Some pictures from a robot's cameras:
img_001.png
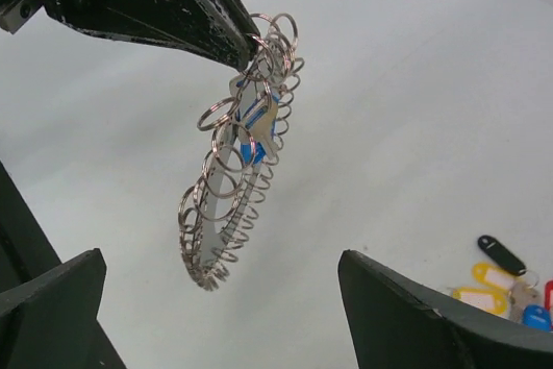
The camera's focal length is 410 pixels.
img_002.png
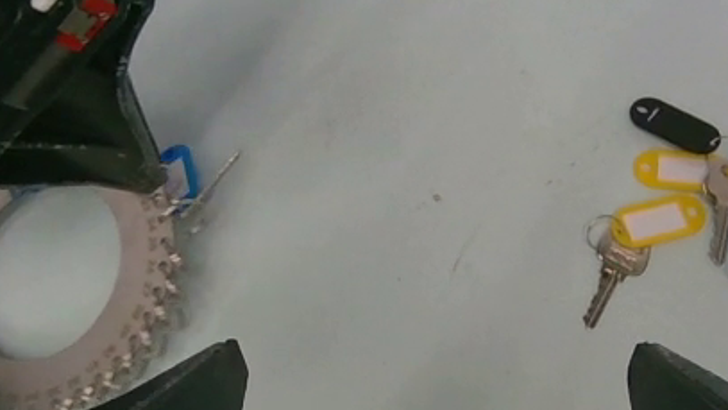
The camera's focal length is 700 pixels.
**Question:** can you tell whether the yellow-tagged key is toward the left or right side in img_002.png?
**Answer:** right

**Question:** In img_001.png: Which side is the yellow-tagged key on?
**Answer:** right

